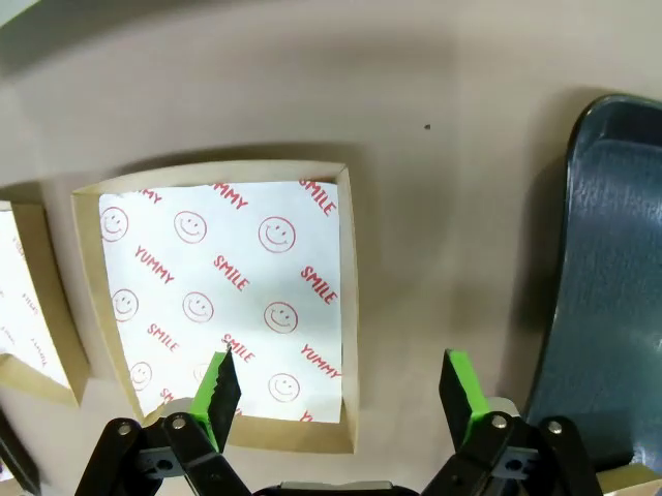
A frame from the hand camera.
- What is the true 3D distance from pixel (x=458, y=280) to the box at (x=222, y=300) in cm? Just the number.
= 11.7
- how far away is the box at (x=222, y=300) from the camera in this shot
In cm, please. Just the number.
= 18.5
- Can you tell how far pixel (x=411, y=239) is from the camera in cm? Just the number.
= 16.7
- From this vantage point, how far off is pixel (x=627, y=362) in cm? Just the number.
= 17.0
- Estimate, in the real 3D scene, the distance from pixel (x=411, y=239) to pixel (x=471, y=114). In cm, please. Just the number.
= 6.2
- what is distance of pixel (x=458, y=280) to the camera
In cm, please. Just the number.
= 17.1
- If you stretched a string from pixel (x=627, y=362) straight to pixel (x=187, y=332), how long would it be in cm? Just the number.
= 25.9
